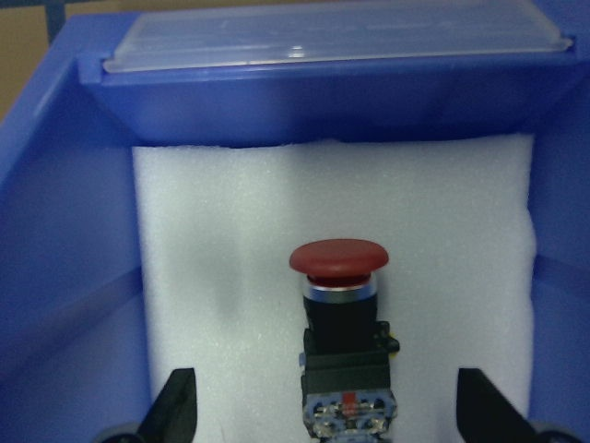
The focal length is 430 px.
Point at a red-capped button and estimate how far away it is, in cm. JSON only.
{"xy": [336, 262], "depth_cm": 17.0}
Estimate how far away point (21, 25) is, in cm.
20.5
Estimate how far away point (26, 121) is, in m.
0.135
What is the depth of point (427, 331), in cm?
19.6
